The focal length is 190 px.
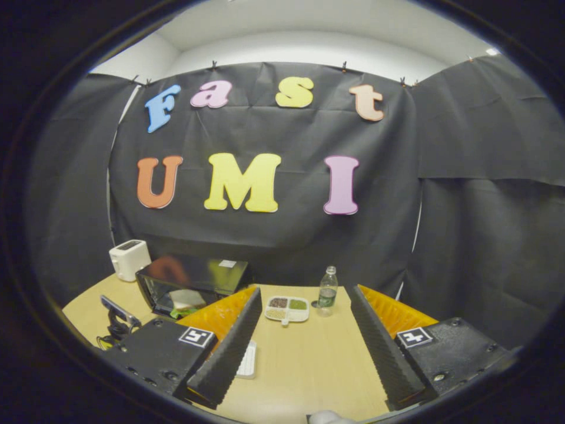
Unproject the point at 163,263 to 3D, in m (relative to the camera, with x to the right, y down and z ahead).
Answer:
(-0.431, 0.201, 0.552)

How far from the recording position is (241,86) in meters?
0.781

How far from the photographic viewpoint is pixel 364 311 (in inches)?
3.95

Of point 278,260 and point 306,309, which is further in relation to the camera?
point 278,260

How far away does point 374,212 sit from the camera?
2.701 feet

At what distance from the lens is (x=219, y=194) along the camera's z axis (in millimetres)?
840

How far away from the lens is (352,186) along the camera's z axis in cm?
80.8

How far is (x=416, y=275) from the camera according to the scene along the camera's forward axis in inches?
29.19

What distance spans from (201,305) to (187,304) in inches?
2.02

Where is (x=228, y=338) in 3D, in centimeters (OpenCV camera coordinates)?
(-3.0, 7.1, 7.2)

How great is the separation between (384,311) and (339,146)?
0.855 meters

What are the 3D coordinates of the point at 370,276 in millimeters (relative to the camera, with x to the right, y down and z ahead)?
(448, 381, 848)

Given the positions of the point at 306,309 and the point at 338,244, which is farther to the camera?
the point at 338,244

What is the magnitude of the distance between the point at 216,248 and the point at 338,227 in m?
0.579

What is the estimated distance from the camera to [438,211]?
25.81 inches

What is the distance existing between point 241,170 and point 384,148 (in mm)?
699

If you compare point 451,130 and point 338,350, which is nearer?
point 338,350

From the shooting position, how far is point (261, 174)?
0.830m

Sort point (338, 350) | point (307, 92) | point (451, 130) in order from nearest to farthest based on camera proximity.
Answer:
point (338, 350) → point (451, 130) → point (307, 92)

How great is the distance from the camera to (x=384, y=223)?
82.4 cm

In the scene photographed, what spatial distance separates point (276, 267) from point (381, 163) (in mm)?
758

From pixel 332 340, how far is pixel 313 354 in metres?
0.091

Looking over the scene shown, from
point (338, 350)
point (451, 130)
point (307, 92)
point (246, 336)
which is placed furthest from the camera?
point (307, 92)
